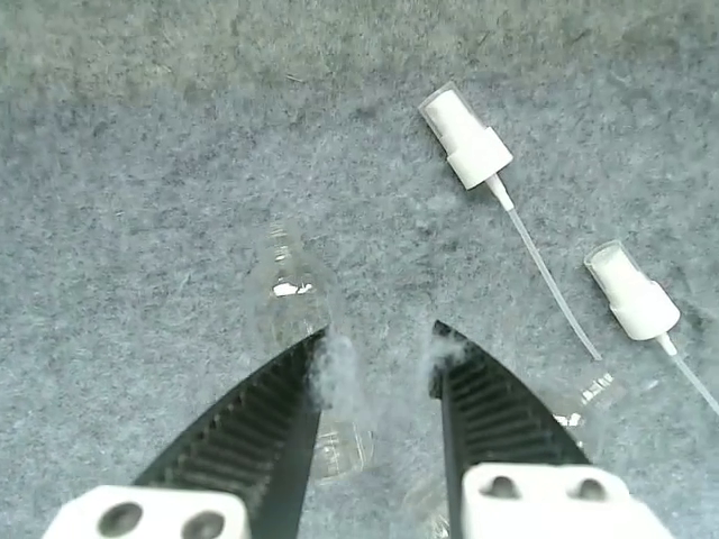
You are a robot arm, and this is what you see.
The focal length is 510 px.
which one is more distant point (602, 156) or point (455, 465)
point (602, 156)
Is point (271, 331) less than 20 cm out from the lens? (yes/no)
No
I want to know how far point (97, 201) is from the camera. Give it in cm. Leave out the unit.
22.7
What is the true 3D distance from point (271, 331) to point (97, 201)? Give it in cm. Leave out the unit.
9.7
I need to know if point (546, 336) is closer than 9.6 cm to the camera. (yes/no)
No
